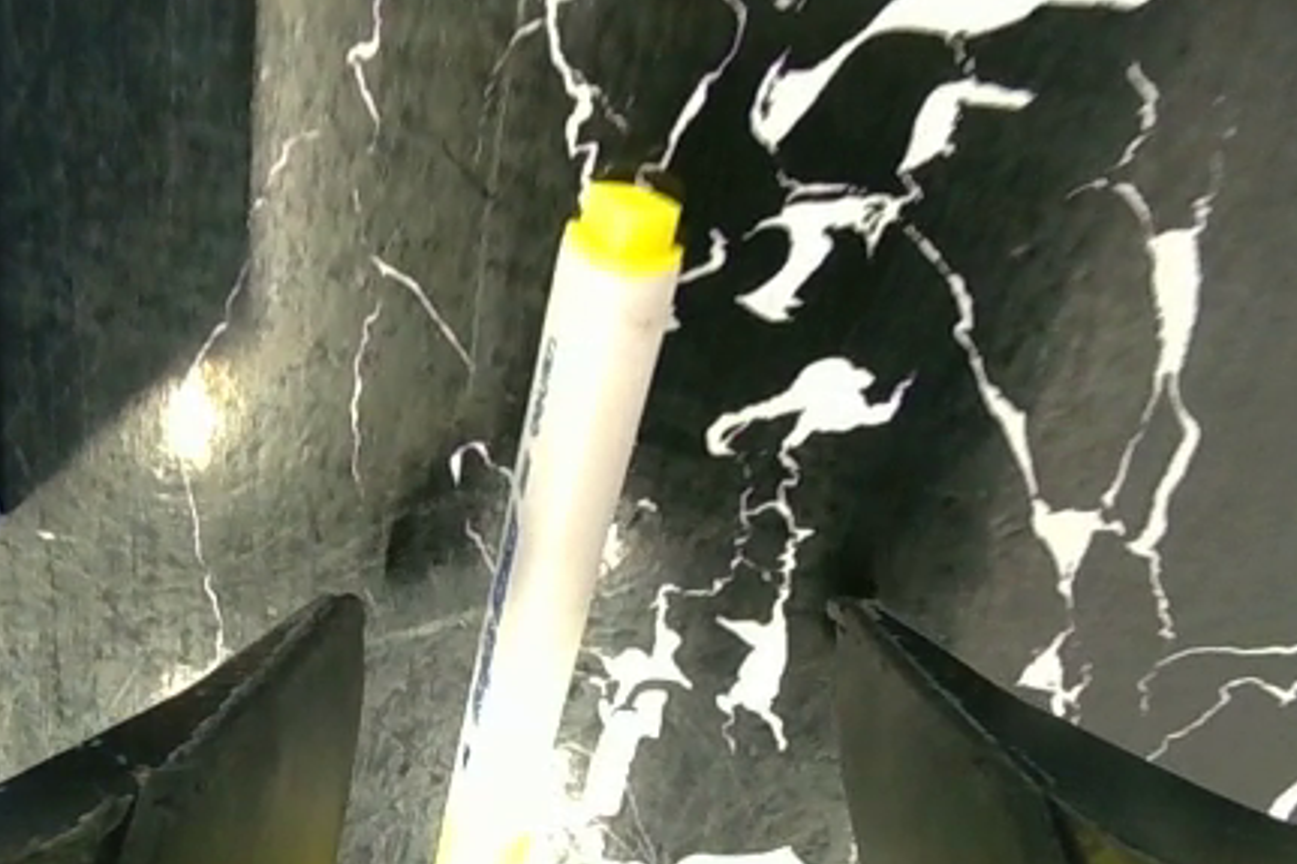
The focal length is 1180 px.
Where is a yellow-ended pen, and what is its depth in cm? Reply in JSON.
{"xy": [612, 290], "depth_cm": 12.7}
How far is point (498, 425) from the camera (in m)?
0.145
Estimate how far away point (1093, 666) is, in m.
0.150
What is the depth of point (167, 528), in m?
0.159
